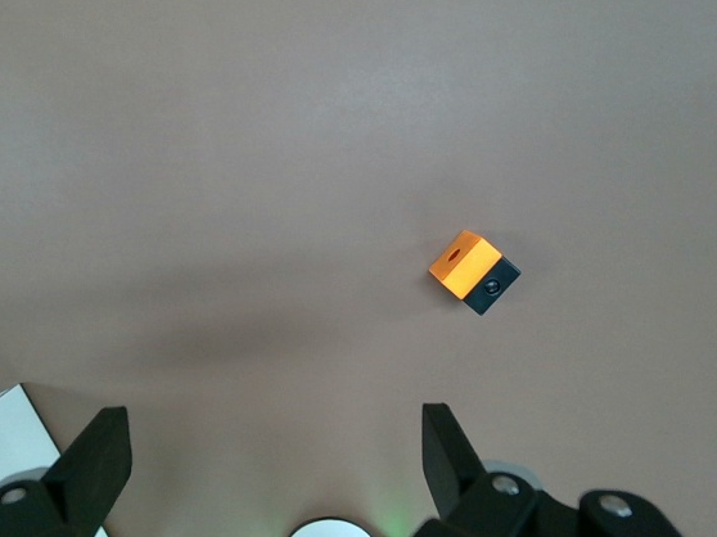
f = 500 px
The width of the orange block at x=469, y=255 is 7.0 centimetres.
